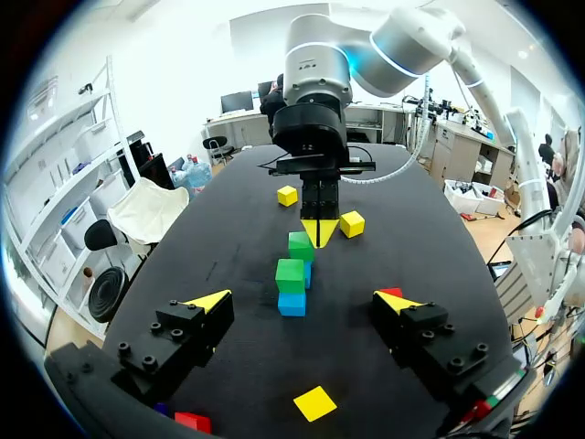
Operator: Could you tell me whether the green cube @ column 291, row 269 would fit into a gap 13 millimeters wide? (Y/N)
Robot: N.
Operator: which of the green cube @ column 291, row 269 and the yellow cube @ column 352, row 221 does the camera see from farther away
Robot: yellow cube
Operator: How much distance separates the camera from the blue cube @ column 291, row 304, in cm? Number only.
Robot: 21.0
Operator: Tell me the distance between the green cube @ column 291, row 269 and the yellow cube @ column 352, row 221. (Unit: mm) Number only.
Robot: 145
